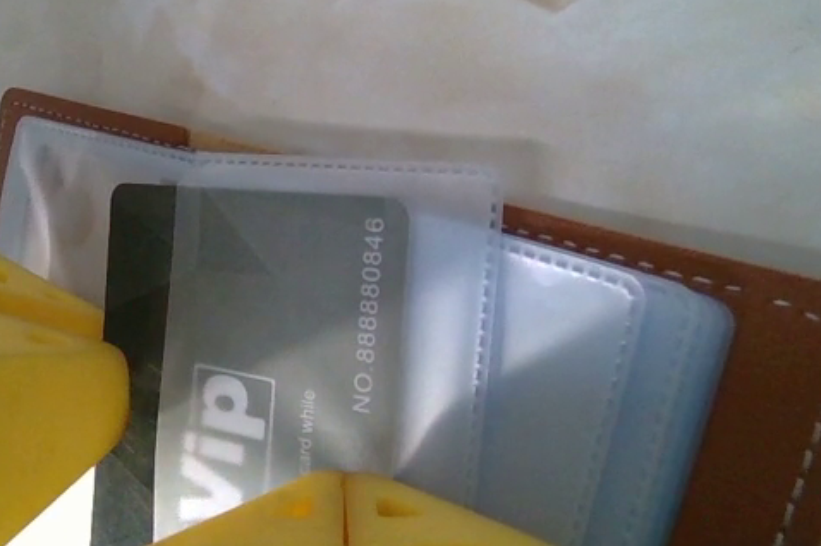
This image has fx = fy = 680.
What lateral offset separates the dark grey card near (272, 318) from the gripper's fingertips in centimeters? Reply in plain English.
I need to move sideways to line up with the dark grey card near (272, 318), and the move is 1 centimeter to the left.
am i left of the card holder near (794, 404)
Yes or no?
Yes
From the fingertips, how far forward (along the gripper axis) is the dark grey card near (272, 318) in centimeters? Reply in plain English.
The dark grey card near (272, 318) lies ahead of the gripper tips, along the gripper axis, by 2 centimeters.
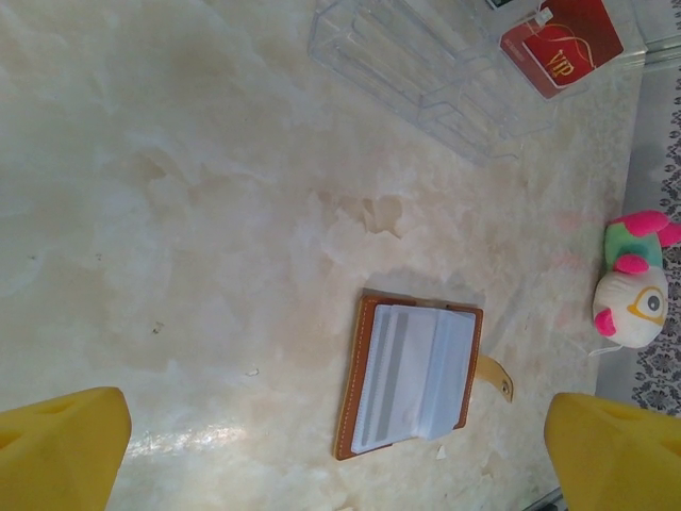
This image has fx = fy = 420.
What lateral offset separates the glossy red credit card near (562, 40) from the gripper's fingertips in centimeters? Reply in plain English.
I need to move sideways to line up with the glossy red credit card near (562, 40), and the move is 15 centimeters to the right.
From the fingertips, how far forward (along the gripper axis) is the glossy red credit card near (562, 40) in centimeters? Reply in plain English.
The glossy red credit card near (562, 40) lies ahead of the gripper tips, along the gripper axis, by 23 centimeters.
